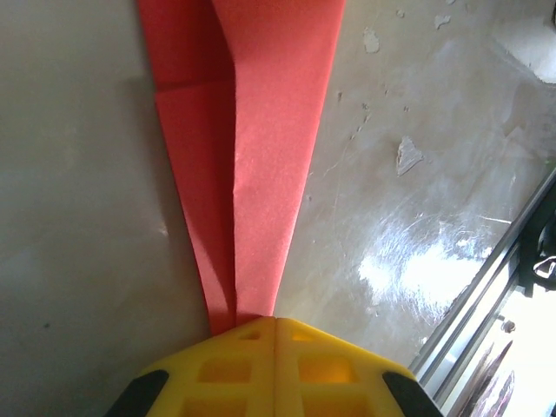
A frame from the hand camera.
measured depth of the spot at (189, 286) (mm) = 77
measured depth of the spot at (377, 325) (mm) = 136
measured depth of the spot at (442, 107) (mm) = 131
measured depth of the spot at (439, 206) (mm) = 147
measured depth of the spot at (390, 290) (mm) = 136
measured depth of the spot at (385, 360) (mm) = 69
